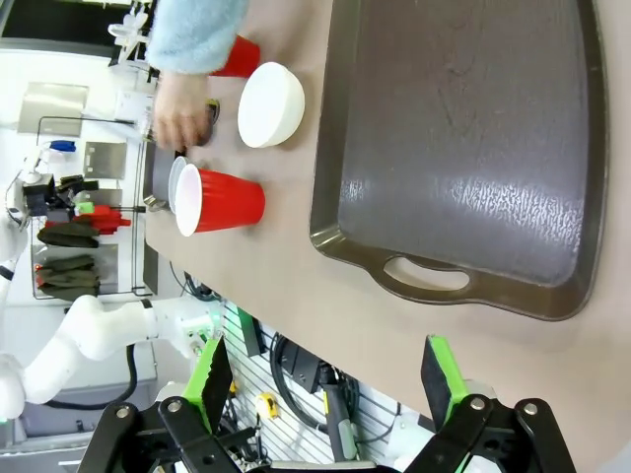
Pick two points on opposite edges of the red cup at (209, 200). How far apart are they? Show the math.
True size ≈ 13.2 cm
Opposite edges: (175, 200), (264, 200)
Apparent size = 264 − 175 = 89 px
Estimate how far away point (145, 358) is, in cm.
421.3
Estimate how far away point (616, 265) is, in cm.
18.5
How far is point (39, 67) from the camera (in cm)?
245.9
